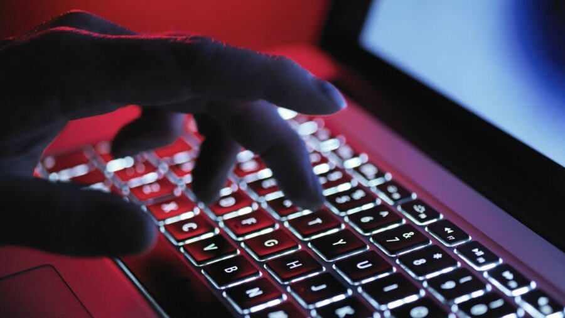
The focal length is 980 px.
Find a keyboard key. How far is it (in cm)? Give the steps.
Pixel: (456, 286)
Edge pixels: (424, 285), (486, 285)
Span in pixels = 486 - 424 = 62 px
True span ≈ 1.7 cm
Depth = focal length · true span / span in pixels = 980 · 1.7 / 62 = 26.9 cm
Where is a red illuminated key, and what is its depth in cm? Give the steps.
Pixel: (338, 245)
Edge pixels: (310, 246), (365, 244)
Span in pixels = √((365 - 310)² + (246 - 244)²) = 55 px
True span ≈ 1.5 cm
Depth = focal length · true span / span in pixels = 980 · 1.5 / 55 = 26.7 cm
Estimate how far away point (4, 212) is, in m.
0.227
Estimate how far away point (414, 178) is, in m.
0.305
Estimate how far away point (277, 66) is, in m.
0.251
